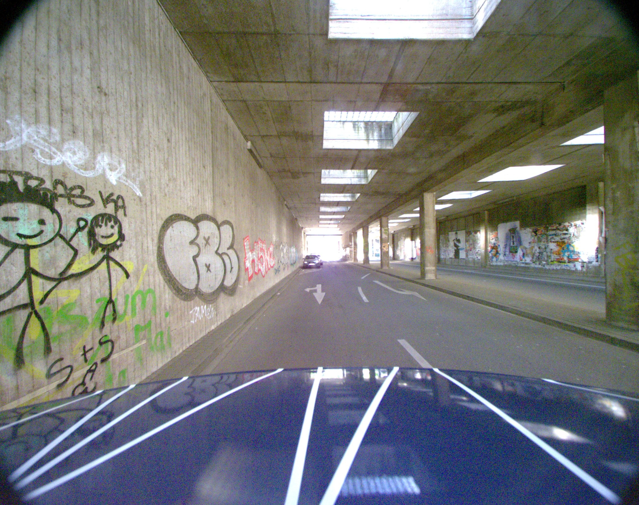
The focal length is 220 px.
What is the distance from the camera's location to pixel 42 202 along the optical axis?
1740mm

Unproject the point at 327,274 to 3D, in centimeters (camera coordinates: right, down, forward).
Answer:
(50, 144, 1698)

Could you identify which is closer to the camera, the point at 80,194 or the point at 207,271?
the point at 80,194

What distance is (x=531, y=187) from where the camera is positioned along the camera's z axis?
40.1 feet

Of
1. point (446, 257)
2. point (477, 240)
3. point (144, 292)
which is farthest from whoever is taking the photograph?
point (446, 257)

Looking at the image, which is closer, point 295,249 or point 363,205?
point 363,205

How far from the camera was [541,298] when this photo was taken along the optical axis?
284 inches

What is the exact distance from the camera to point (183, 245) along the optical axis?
3.53m

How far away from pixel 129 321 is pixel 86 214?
3.97ft

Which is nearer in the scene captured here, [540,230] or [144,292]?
[144,292]

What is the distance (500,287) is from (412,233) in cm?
2358

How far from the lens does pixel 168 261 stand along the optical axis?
3182 millimetres

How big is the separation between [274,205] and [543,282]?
1339 centimetres

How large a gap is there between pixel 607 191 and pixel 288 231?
14180mm

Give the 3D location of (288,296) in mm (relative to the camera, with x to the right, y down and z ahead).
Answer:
(-1265, 1620, 8773)

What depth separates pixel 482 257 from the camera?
59.4 ft

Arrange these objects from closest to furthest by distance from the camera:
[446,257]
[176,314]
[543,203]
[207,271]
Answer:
[176,314]
[207,271]
[543,203]
[446,257]

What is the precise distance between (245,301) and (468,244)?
67.9 ft

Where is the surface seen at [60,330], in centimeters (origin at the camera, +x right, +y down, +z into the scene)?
(-214, 62, 184)

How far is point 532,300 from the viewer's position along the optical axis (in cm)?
692

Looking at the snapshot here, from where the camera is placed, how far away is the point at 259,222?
8.24 meters

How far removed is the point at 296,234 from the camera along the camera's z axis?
2176 cm

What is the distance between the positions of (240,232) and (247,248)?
741 millimetres
